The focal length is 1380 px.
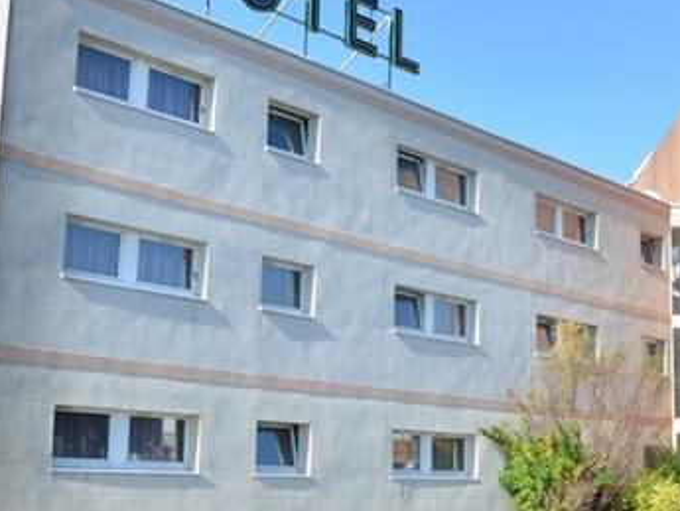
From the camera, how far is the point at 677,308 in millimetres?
35998

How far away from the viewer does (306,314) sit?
24212 millimetres

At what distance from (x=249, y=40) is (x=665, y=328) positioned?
1646cm

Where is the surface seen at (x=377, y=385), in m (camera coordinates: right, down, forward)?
(0.69, 2.39, 25.54)

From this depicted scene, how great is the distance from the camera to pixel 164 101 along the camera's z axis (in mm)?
22219

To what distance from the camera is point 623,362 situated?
101 feet

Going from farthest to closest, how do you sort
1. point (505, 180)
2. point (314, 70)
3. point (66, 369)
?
1. point (505, 180)
2. point (314, 70)
3. point (66, 369)

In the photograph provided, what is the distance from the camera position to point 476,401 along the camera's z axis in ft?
92.4

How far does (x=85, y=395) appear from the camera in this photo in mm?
20112

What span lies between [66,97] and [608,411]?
14.7 meters

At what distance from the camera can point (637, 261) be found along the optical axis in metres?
34.5

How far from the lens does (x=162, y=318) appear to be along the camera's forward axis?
21414mm

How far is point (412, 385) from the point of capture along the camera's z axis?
86.8ft

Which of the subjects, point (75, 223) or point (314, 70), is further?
point (314, 70)

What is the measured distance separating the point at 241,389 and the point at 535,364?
363 inches

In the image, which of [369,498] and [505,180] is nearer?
[369,498]

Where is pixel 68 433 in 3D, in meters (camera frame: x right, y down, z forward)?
(-3.91, 2.54, 20.11)

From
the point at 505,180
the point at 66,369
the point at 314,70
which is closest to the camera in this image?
the point at 66,369

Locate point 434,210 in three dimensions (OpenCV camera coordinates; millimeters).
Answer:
(1886, -905, 27526)

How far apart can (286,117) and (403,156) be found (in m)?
3.45

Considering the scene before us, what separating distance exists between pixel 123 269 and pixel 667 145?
22.3 m

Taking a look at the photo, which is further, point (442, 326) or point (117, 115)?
point (442, 326)

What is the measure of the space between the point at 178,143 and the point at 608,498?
12546 millimetres
